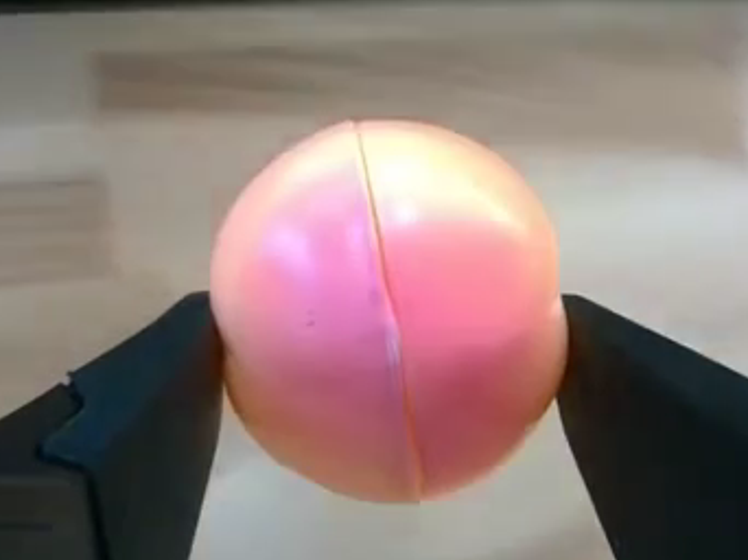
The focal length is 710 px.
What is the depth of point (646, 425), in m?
0.077
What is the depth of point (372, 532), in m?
0.159
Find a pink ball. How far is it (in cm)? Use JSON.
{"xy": [390, 305], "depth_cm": 8.5}
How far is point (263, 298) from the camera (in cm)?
9.0
